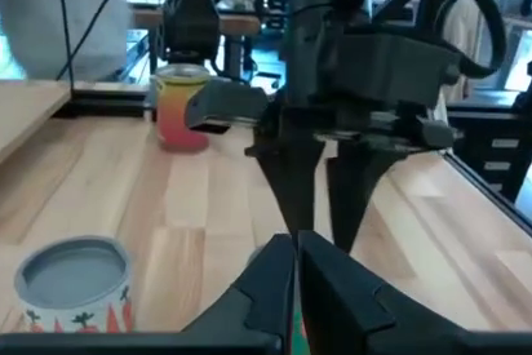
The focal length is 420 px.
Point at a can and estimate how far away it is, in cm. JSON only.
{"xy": [74, 275], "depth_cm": 25.5}
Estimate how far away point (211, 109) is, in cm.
23.2
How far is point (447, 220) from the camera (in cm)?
43.0
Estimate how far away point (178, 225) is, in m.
0.394
